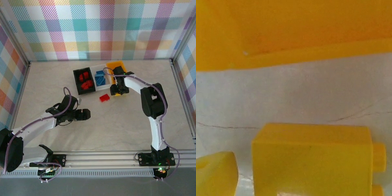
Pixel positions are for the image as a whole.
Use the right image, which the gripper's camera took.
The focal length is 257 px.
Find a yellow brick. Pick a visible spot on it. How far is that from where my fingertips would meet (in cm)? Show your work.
Where the fingertips would meet: pixel (325, 164), depth ≈ 9.3 cm
Yellow brick: pixel (311, 171), depth ≈ 8.0 cm
Forward = object depth − fingertip depth = 8.0 − 9.3 = -1.3 cm
Right of the fingertips ≈ -0.5 cm
Down from the fingertips ≈ -0.2 cm
Straight-line distance = √(forward² + right² + down²) = √((-1.3)² + (-0.5)² + (-0.2)²) = 1.4 cm
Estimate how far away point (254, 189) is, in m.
0.084
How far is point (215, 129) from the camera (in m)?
0.098
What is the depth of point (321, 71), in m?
0.090
